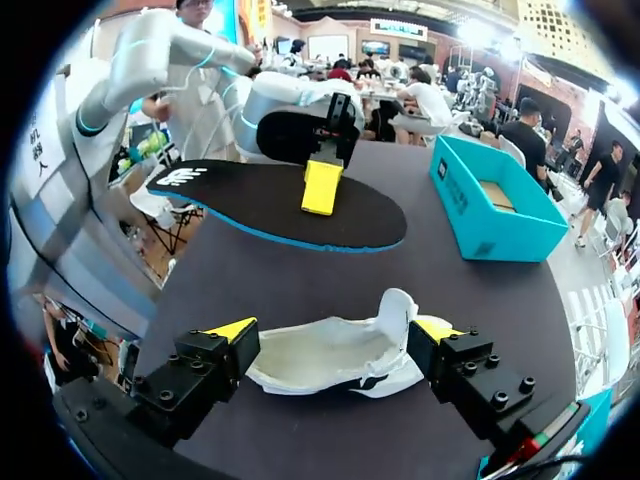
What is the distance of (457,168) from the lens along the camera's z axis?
0.41 meters

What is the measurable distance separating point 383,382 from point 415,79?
271.2cm

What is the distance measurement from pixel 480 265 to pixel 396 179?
342 millimetres

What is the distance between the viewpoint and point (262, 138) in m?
0.20

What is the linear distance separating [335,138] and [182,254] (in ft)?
1.48

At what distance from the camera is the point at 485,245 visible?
34.5 centimetres

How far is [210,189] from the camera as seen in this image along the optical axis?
14.0cm

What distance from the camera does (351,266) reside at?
15.24 inches

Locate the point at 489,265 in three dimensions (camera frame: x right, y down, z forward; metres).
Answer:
(0.341, 0.043, 0.372)

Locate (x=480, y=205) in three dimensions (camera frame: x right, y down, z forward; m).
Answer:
(0.274, -0.076, 0.321)

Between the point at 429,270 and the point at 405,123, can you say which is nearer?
the point at 429,270

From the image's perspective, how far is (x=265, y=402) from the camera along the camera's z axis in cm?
23.1

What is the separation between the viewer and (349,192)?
17.3cm

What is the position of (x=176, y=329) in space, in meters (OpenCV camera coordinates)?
(-0.300, 0.158, 0.293)

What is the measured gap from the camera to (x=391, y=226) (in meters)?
0.16

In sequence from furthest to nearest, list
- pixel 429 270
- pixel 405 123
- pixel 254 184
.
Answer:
pixel 405 123 > pixel 429 270 > pixel 254 184

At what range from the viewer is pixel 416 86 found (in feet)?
5.39

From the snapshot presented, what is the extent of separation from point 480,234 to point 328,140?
0.33 m

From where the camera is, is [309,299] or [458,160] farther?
[458,160]

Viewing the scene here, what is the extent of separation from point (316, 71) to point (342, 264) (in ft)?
9.57

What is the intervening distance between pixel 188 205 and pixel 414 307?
1.56 meters

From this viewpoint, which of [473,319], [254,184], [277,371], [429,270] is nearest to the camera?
[254,184]

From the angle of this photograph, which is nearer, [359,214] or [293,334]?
[359,214]
